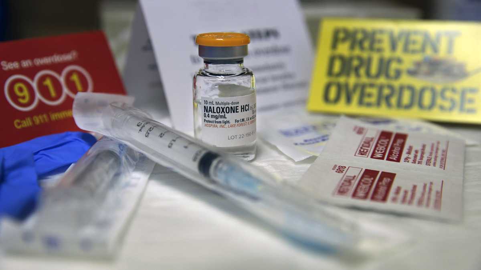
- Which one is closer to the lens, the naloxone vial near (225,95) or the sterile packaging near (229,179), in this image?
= sterile packaging
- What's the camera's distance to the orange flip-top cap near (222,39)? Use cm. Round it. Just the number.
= 24
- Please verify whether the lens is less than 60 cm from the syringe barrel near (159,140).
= Yes
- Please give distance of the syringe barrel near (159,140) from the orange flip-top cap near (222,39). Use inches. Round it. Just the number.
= 2
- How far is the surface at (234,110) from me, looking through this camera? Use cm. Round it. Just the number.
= 25
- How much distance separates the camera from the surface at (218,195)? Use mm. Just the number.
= 237
